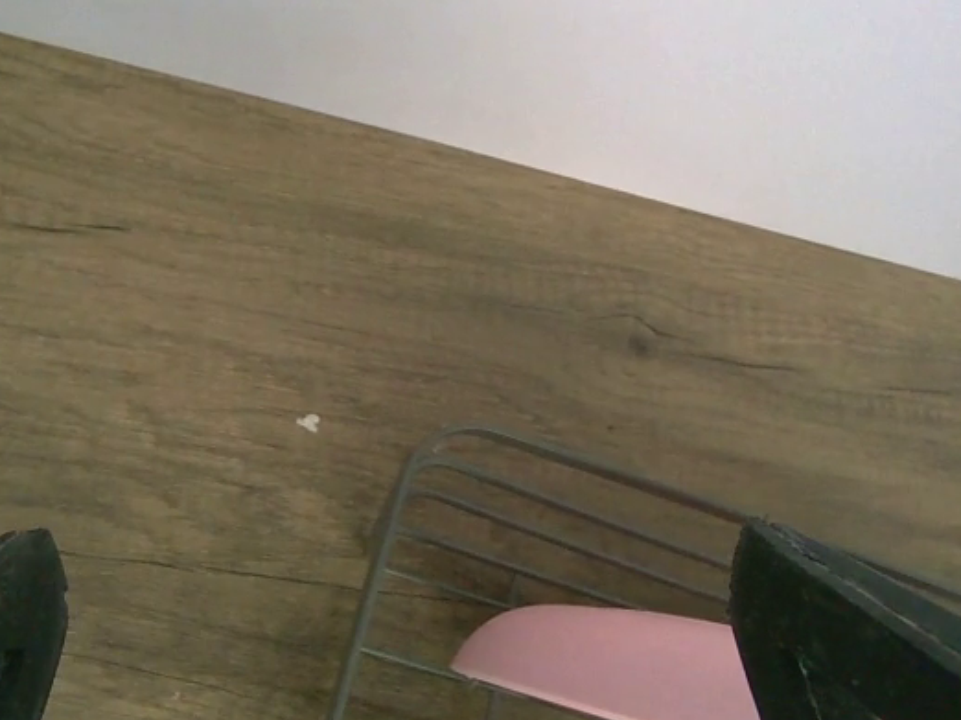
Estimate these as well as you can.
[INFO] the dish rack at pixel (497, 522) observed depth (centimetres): 33
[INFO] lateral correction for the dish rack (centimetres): right: 5
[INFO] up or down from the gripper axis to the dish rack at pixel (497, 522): down
